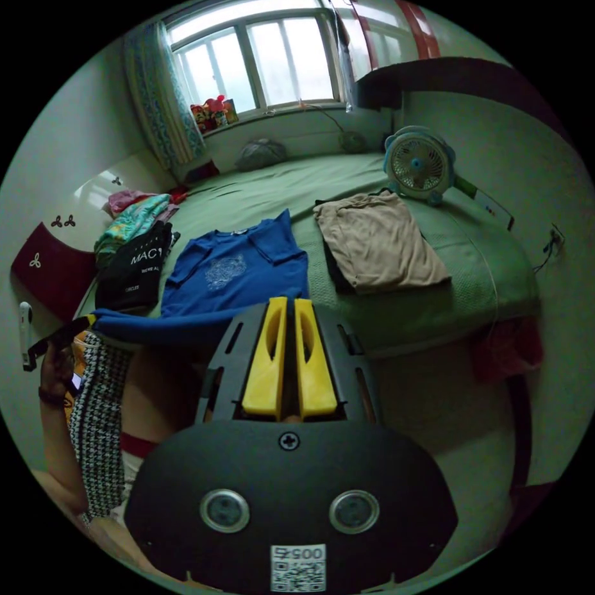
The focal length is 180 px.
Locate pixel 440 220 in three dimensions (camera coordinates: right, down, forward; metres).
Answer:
(0.575, -0.315, 0.553)

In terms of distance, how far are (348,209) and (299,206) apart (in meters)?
0.267

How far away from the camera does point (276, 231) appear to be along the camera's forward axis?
0.623 meters

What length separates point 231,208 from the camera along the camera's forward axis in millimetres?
886

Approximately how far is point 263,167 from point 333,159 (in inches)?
25.93

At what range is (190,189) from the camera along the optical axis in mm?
1502

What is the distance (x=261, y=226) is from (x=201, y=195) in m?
1.079

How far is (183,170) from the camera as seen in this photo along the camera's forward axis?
1552 mm

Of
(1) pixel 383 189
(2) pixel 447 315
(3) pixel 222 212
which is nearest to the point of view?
(2) pixel 447 315

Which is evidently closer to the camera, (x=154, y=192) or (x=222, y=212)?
(x=222, y=212)

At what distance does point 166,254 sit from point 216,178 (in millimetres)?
1348

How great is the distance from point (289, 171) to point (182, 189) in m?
1.127

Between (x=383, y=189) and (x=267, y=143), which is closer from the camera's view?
(x=383, y=189)

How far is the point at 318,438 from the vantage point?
0.044m

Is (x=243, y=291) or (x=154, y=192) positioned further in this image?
(x=154, y=192)

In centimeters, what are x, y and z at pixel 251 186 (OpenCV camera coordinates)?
(-32.0, -78.3, 111.3)

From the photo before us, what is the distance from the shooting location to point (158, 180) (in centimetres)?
135.7

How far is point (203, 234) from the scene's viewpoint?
0.757 m

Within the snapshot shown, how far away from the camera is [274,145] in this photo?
1395 mm

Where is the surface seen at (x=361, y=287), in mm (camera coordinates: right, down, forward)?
(141, -23, 380)

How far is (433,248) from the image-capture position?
0.481 meters

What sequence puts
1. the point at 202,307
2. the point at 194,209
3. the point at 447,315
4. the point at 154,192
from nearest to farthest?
the point at 447,315 → the point at 202,307 → the point at 194,209 → the point at 154,192

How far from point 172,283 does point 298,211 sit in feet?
1.823
